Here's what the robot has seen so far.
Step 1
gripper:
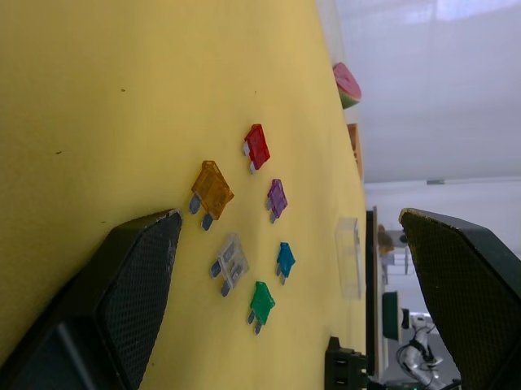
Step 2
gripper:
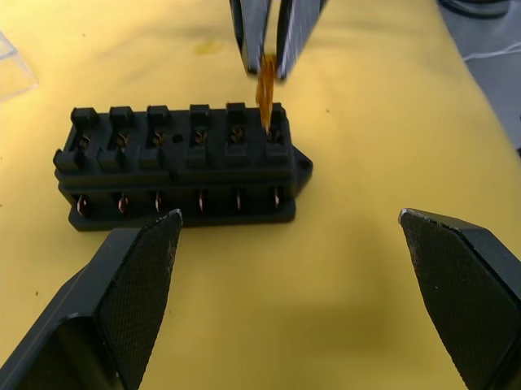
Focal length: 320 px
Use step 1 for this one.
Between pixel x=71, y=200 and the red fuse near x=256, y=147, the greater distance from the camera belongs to the red fuse near x=256, y=147.
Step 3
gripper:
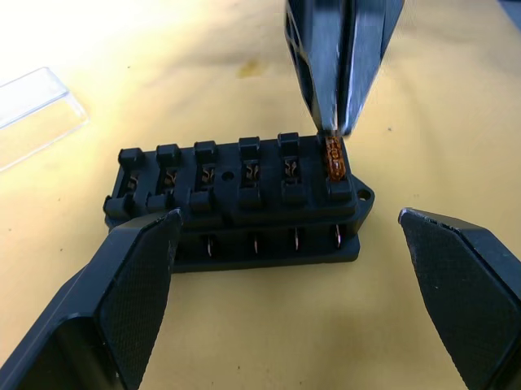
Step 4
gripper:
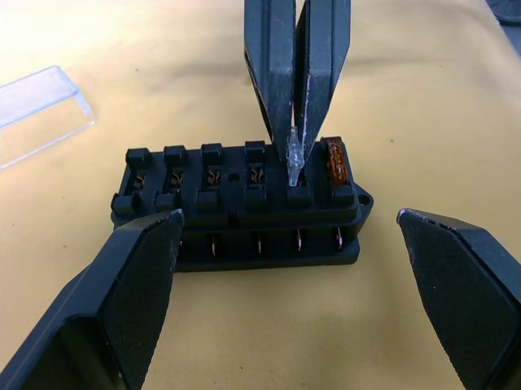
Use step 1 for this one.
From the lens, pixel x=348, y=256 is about 39 cm away.
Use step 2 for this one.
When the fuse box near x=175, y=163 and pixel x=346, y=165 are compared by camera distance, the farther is pixel x=346, y=165.
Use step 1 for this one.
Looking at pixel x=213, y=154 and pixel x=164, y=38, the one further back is pixel x=213, y=154.
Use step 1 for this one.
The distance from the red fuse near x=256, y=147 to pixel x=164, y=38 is 7 cm.
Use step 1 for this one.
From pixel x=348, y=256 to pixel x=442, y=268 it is 33 cm.
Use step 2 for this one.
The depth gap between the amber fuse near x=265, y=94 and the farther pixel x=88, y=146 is 3 cm.
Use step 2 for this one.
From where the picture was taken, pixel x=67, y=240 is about 14 cm away.
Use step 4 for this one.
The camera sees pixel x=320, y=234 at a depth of 12 cm.
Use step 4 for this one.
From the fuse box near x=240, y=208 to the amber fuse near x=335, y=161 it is 4 cm.
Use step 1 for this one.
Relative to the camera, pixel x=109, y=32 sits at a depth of 8 cm.
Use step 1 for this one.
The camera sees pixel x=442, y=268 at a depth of 8 cm.
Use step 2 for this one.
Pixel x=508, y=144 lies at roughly 18 cm from the camera.
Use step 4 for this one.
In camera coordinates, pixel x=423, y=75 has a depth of 19 cm.
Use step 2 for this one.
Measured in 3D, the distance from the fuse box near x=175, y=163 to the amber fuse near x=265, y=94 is 5 cm.
